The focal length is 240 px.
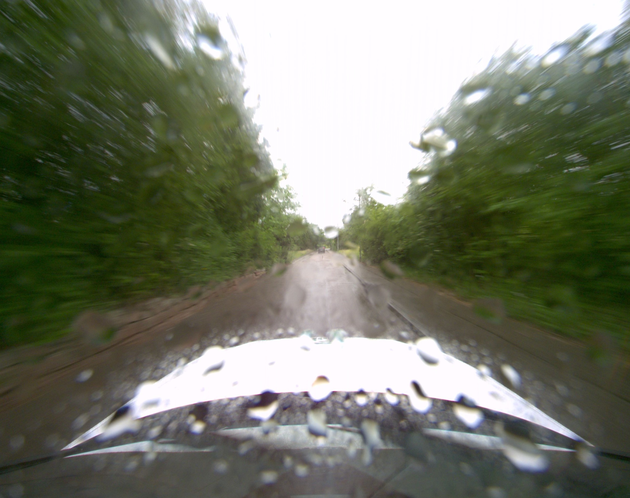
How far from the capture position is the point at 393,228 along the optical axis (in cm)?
1156

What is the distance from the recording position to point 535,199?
3665mm

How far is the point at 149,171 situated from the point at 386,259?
12.4 metres

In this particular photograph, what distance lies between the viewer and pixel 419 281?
27.8 ft

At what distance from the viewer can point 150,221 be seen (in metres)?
4.07

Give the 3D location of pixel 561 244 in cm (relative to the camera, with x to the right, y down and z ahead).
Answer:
(433, -6, 421)

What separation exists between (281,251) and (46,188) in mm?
17387

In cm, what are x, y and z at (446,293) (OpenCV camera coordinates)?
(353, 125, 654)

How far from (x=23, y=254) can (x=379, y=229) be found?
12.4 metres

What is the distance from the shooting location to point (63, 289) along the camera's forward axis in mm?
2803

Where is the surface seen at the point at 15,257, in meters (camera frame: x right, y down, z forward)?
(-2.94, 0.10, 2.29)

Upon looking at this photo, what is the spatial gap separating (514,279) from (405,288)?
9.28 ft

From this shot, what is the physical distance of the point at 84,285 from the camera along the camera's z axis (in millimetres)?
3058

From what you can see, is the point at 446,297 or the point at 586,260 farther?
the point at 446,297

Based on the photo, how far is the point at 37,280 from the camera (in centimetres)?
259

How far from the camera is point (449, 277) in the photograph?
6.90 m

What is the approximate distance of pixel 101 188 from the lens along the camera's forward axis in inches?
132

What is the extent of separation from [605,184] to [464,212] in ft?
9.13

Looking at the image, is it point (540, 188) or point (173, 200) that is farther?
point (173, 200)

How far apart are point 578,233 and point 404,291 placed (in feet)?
13.4

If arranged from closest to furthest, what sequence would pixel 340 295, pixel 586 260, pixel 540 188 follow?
pixel 586 260
pixel 540 188
pixel 340 295

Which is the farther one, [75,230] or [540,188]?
[540,188]

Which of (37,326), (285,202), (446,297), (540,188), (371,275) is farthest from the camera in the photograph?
(285,202)
